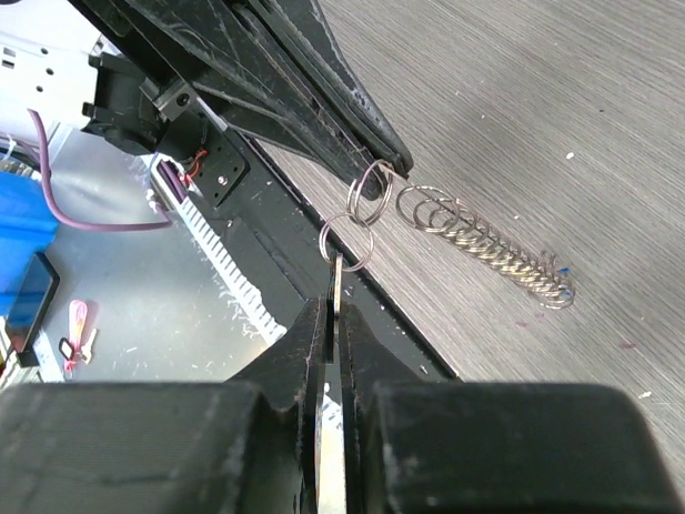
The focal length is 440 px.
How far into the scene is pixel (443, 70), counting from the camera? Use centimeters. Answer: I'd say 40 cm.
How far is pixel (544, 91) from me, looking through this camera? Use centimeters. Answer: The depth is 36 cm.
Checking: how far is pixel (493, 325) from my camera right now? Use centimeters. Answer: Close to 36 cm.
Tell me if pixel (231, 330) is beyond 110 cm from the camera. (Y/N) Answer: N.
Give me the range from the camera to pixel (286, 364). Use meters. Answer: 0.09 m, roughly.
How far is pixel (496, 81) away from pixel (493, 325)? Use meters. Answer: Looks like 0.21 m.
